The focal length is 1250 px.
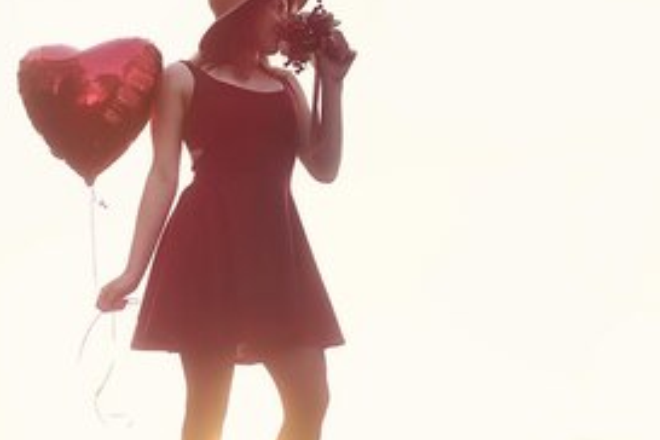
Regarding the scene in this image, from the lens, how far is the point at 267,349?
5.75 m

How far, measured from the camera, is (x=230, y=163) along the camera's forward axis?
593cm

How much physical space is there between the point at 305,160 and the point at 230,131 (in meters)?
0.43

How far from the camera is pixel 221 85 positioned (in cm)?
598

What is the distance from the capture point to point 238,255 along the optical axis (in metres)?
5.78

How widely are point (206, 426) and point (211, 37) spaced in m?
1.88

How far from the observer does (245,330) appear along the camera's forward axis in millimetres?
5727

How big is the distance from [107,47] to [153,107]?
36 centimetres

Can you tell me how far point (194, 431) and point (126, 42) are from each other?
1890mm

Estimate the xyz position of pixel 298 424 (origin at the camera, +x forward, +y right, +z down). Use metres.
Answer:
(5.73, -0.15, 0.93)

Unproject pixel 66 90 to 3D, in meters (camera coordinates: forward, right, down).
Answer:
(5.98, -1.27, -0.63)

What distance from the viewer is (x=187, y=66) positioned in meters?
6.05

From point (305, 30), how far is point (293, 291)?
1223 millimetres

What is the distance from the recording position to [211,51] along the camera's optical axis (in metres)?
6.12

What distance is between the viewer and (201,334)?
5769 mm

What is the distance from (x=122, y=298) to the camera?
5.77 m

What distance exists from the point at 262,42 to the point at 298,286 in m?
1.24

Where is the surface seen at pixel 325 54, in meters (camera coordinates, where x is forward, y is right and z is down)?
(5.87, -0.02, -0.79)
